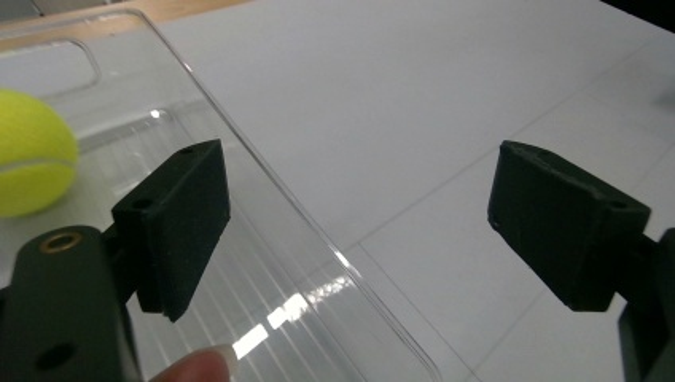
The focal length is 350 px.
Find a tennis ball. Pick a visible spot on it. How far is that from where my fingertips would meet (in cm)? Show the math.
Where the fingertips would meet: at (352, 176), depth ~ 10.8 cm
Tennis ball: at (39, 145), depth ~ 17.1 cm
Forward = object depth - fingertip depth = 17.1 - 10.8 = 6.3 cm
Right of the fingertips ~ -15.4 cm
Down from the fingertips ~ -1.8 cm
Straight-line distance = sqrt(forward**2 + right**2 + down**2) = sqrt(6.3**2 + (-15.4)**2 + (-1.8)**2) = 16.7 cm
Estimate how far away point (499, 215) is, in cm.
10.0
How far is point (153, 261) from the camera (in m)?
0.071
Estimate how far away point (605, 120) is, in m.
0.330
